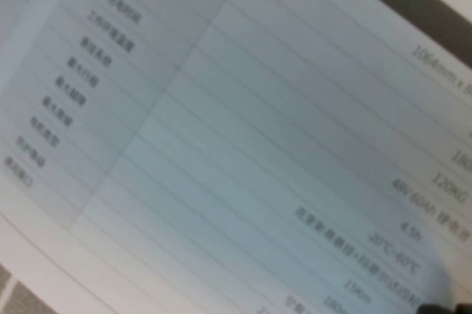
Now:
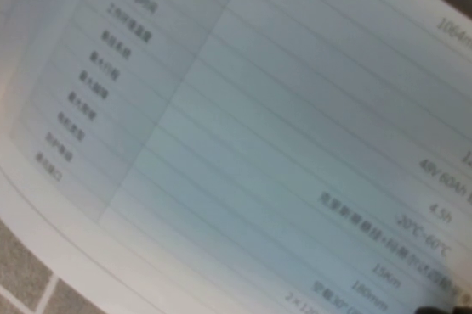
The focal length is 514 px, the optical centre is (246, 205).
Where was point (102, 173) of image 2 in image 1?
[74, 174]
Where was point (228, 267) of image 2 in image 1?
[200, 272]
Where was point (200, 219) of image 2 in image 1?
[174, 223]
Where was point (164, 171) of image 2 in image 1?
[140, 173]
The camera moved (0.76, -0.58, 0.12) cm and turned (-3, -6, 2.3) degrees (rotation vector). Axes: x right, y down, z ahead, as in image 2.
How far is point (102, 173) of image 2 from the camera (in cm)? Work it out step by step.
In image 1: (74, 174)
Lens distortion: small
Without the rotation = (74, 174) rotated by (3, 6, -2.3) degrees = (130, 154)
Shift in x = 130 − 102 = 28 px
Pixels from centre = 130 − 246 = -116 px
Depth = (focal length × move right − pixels from centre × move ahead) / shift = (514 × 0.76 − (-116) × 0.12) / 28 = (390.64 − (-13.92)) / 28 = 404.56 / 28 = 14.4 cm
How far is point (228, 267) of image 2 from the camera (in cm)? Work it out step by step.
In image 1: (200, 272)
Lens distortion: small
Without the rotation = (200, 272) rotated by (3, 6, -2.3) degrees = (256, 245)
Shift in x = 256 − 228 = 28 px
Pixels from centre = 256 − 246 = 10 px
Depth = (focal length × move right − pixels from centre × move ahead) / shift = (514 × 0.76 − 10 × 0.12) / 28 = (390.64 − 1.2) / 28 = 389.44 / 28 = 13.9 cm
